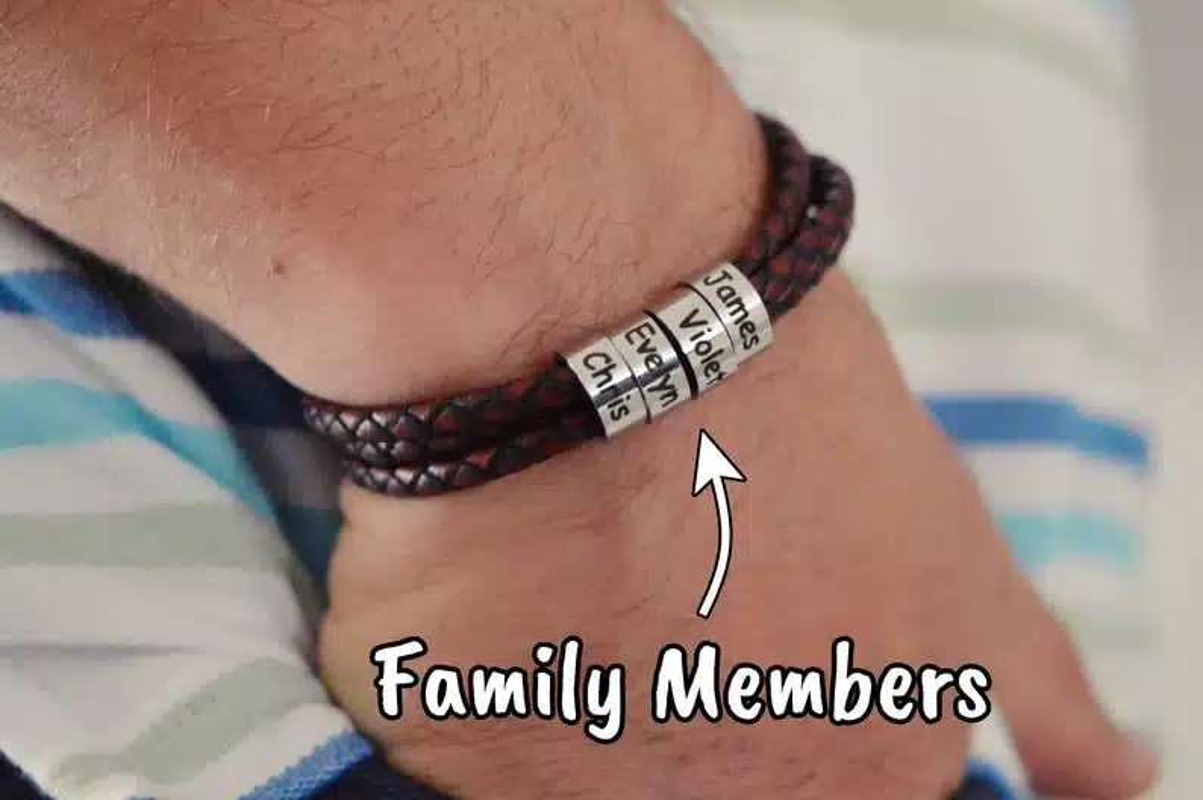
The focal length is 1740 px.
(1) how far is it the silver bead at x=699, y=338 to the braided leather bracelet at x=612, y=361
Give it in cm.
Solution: 1.2 cm
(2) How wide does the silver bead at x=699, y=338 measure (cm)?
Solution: 0.6 cm
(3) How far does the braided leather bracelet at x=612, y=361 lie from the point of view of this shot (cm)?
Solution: 21.4 cm
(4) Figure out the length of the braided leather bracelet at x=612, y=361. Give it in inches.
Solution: 2.7 in
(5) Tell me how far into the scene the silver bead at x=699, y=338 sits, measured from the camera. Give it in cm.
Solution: 21.8 cm
